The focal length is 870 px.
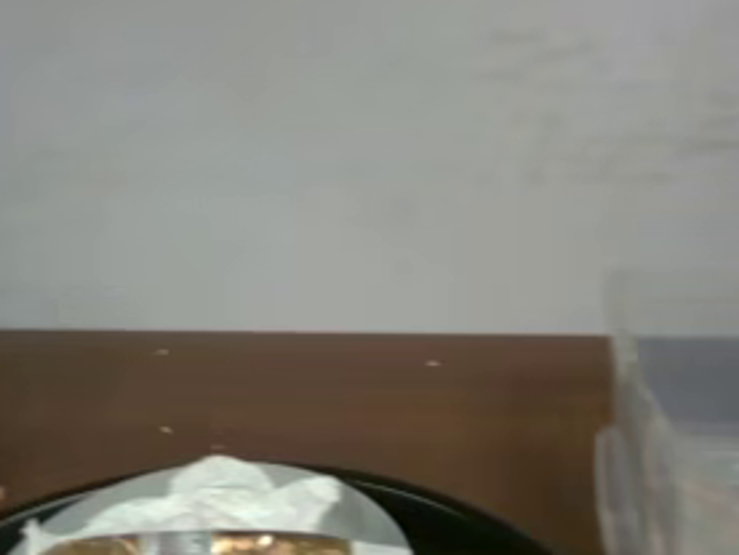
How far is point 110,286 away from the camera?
670 mm

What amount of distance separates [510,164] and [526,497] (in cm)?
23.8

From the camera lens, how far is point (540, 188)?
595 mm

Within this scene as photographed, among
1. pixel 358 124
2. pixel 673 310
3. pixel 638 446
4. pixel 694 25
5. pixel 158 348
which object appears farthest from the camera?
pixel 158 348

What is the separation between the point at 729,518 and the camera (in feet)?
0.94

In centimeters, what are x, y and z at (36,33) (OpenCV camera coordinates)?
(-23.7, -17.3, 60.6)

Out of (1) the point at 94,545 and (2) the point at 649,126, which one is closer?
(1) the point at 94,545

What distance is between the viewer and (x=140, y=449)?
507 millimetres

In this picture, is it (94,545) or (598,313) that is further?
(598,313)

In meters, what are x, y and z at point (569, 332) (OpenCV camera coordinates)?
(0.140, 0.040, 0.629)

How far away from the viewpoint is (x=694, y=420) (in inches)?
18.81

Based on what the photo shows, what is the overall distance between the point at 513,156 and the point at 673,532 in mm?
336

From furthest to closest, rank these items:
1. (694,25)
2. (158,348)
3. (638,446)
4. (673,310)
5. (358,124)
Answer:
1. (158,348)
2. (358,124)
3. (694,25)
4. (673,310)
5. (638,446)

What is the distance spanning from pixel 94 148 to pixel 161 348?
0.16m

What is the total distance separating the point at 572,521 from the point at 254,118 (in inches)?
13.46

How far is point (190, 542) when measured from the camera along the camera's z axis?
34.5 cm

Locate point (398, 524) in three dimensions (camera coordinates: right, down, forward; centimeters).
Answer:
(1.4, 11.9, 41.3)

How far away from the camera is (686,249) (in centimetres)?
59.6

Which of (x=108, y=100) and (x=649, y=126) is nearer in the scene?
(x=649, y=126)

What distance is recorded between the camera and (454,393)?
0.55 m

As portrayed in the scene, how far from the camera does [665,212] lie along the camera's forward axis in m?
0.59

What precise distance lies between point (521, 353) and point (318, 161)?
0.631 ft

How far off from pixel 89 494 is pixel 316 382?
0.19 metres
